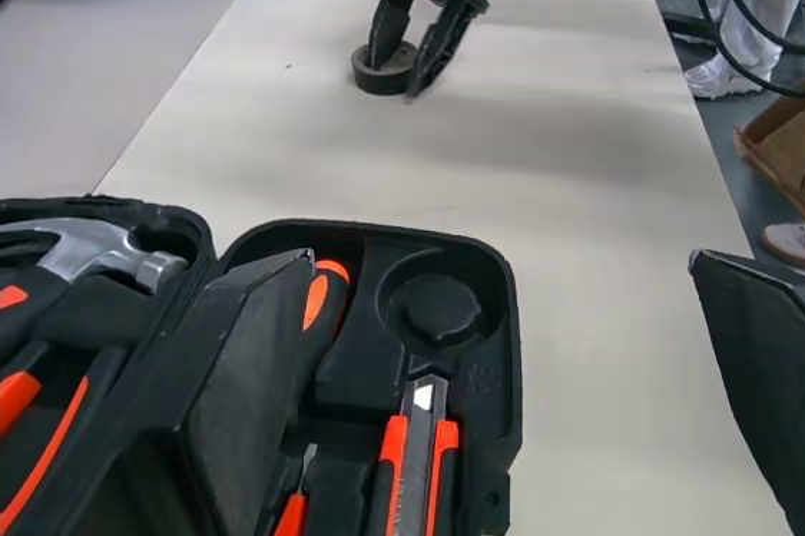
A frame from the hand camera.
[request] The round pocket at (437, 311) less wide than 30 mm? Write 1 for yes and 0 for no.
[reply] 0
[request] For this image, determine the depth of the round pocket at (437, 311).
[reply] 252 mm
